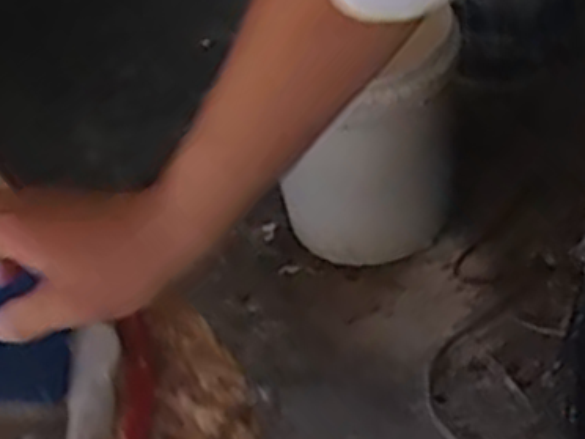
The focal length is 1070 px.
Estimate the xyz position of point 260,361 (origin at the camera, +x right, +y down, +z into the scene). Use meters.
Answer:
(-0.045, 0.202, 1.551)

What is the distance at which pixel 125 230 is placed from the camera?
0.47m

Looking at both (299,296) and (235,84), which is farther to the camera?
(299,296)

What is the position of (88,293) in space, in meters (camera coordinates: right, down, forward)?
(-0.088, 0.032, 0.477)

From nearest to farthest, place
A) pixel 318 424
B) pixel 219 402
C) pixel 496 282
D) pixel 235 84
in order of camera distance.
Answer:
pixel 235 84, pixel 219 402, pixel 318 424, pixel 496 282

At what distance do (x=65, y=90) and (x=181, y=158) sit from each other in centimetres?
209.5

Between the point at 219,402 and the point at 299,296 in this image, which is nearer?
the point at 219,402

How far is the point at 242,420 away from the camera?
59.1 centimetres

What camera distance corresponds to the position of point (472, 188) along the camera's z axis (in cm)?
160.8

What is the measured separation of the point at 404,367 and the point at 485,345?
0.376 ft

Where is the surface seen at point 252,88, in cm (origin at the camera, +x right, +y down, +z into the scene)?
(-1.7, -5.6, 46.1)

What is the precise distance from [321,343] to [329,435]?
0.16 m

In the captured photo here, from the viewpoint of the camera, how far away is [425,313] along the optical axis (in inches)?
59.75

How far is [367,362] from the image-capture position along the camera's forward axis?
4.798 feet

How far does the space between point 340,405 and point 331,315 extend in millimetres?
165

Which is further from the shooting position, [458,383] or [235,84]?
[458,383]

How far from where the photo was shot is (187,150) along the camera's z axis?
0.47 meters

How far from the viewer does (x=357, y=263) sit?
1590 millimetres

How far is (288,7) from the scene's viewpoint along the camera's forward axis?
0.45 metres

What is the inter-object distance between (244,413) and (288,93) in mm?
207

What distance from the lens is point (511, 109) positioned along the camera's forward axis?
1.59m

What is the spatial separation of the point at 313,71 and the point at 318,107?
19 mm

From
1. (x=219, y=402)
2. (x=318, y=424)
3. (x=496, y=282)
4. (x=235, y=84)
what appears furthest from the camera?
(x=496, y=282)
